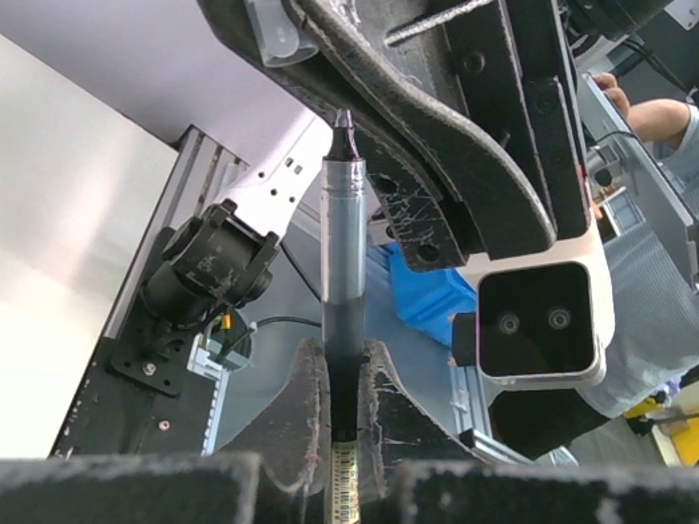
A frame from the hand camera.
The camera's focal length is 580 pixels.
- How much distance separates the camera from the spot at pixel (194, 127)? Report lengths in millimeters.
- Looks like 805 mm.
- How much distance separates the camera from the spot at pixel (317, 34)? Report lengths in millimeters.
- Looks like 113 mm.
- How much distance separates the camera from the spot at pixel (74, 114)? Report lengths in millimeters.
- Looks like 666 mm.
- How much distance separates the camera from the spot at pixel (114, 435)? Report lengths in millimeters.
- Looks like 474 mm.
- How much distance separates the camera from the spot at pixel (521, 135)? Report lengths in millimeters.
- Looks like 174 mm.
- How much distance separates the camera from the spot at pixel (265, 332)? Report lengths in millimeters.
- Looks like 672 mm.
